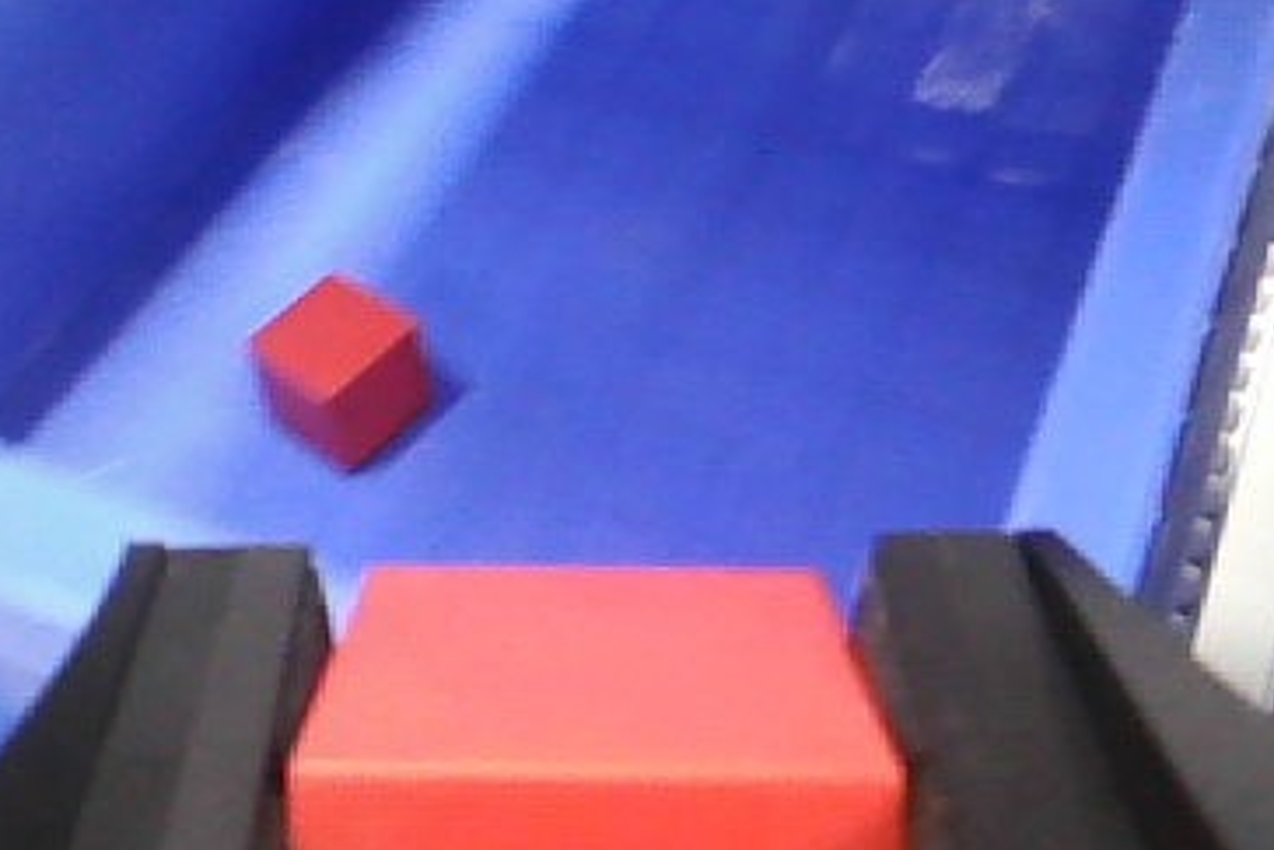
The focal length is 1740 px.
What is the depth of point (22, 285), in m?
0.524
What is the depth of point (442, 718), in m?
0.098
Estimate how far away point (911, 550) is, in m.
0.111
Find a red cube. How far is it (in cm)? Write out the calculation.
Position in the image: (341, 355)
Endpoints: (286, 309), (405, 428)
Span in pixels = sqrt((405 - 286)^2 + (428 - 309)^2) = 168 px
Actual span ≈ 4.8 cm
Depth = focal length * actual span / span in pixels = 1740 * 4.8 / 168 = 49.7 cm
